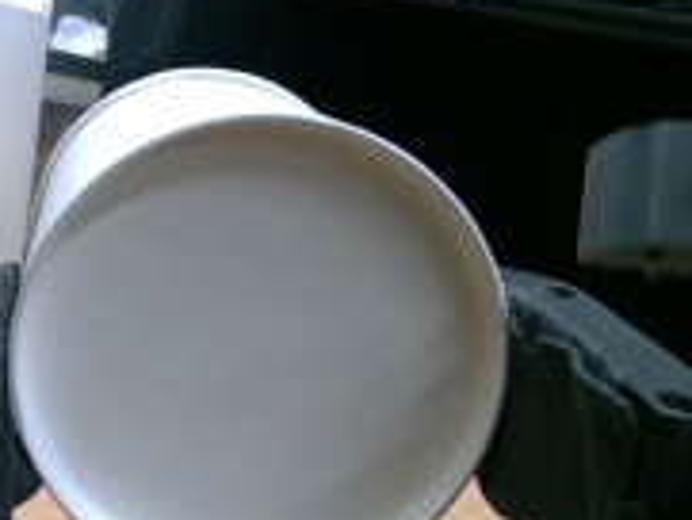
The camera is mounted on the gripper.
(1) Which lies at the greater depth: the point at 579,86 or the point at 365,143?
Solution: The point at 579,86, I'd say.
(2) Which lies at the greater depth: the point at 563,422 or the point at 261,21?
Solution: The point at 261,21, I'd say.
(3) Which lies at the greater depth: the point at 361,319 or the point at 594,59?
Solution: The point at 594,59, I'd say.
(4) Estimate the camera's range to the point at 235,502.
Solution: 97 millimetres or so.
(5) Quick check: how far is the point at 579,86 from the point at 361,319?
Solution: 1093 millimetres
